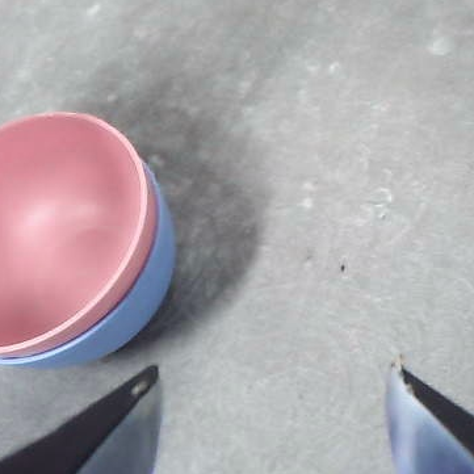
fingertips → the blue bowl at pixel (x=135, y=310):
20.2 cm
